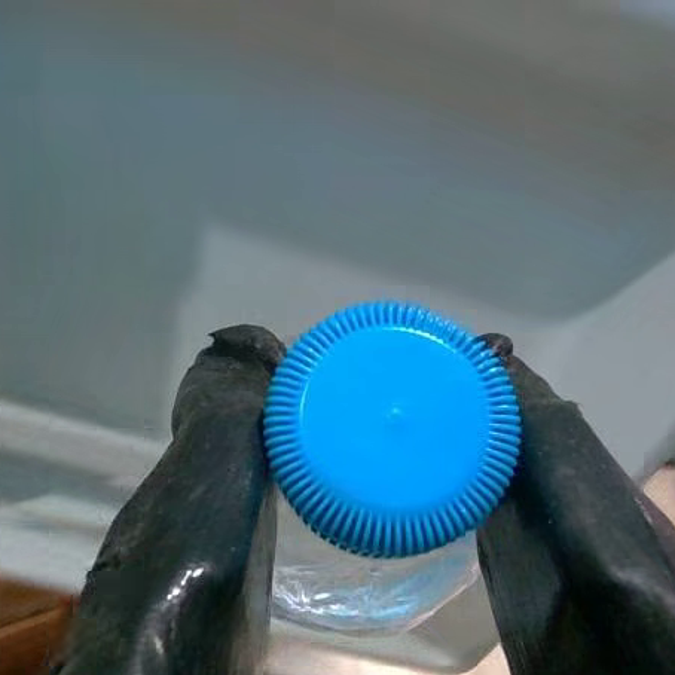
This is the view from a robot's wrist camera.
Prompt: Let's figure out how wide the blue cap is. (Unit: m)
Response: 0.031 metres

